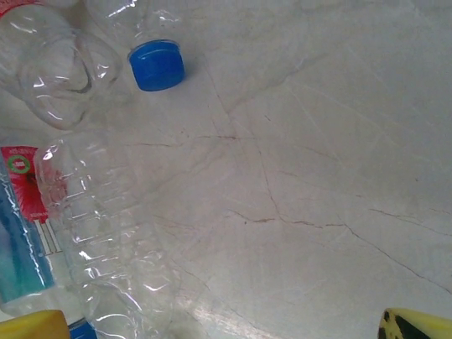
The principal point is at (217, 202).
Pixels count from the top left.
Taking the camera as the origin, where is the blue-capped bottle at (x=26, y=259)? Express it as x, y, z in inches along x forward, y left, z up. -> 7.9, 4.6, -1.4
